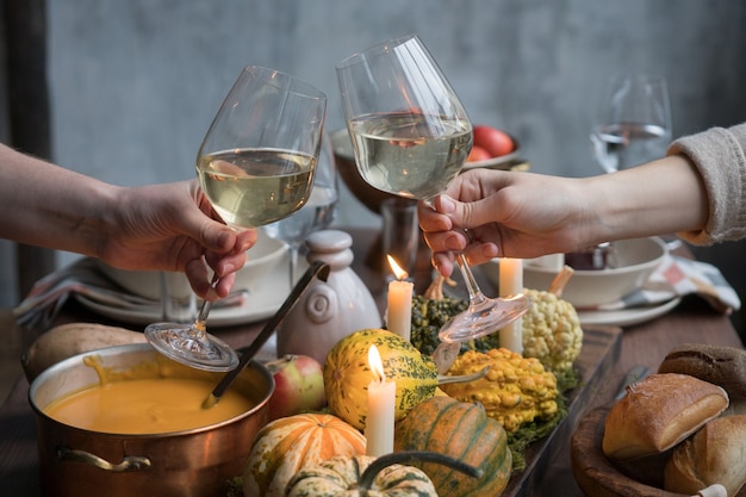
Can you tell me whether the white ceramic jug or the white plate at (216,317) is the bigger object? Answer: The white plate.
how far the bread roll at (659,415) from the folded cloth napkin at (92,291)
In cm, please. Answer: ~68cm.
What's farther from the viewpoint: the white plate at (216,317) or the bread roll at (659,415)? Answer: The white plate.
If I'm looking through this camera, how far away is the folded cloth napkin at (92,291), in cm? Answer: ~160cm.
